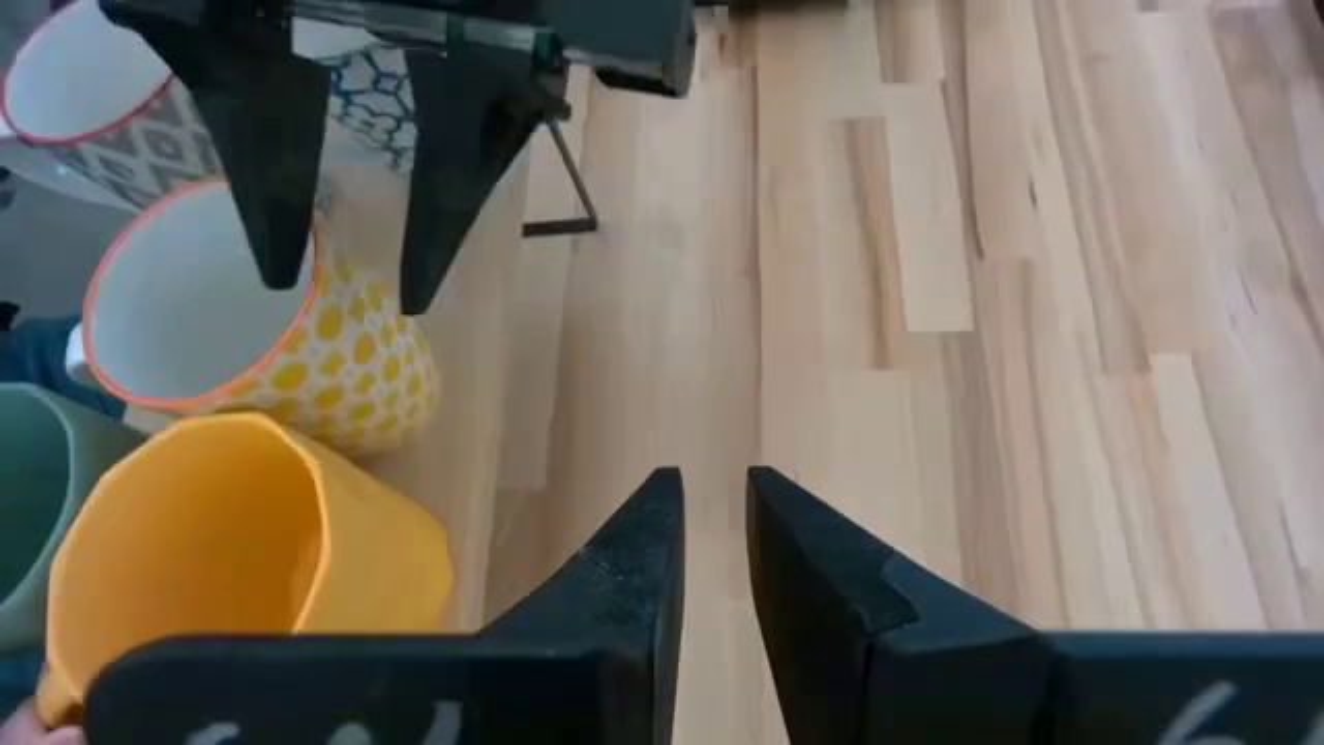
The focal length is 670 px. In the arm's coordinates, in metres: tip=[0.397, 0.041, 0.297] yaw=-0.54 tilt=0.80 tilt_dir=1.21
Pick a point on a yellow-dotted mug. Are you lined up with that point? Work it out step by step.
Yellow-dotted mug: pixel (199, 342)
Spot straight below the gripper: (770, 623)
Offset right in the image ≈ -0.187 m
Offset up in the image ≈ 0.079 m
Image right, in the arm's axes = (cos(yaw), sin(yaw)) = (cos(-0.54), sin(-0.54)) = (0.858, -0.514)
Image up, in the arm's axes = (-sin(yaw), cos(yaw)) = (0.514, 0.858)
Move = offset right · image right + offset up · image up = -0.187 · (0.858, -0.514) + 0.079 · (0.514, 0.858) = (-0.120, 0.164) m
Target = tip + move = (0.397, 0.041) + (-0.120, 0.164) = (0.277, 0.205) m
Length of the move = √((-0.120)² + 0.164²) = 0.203 m
Lined up (within 0.02 m)? 0.203 ≥ 0.02, so no
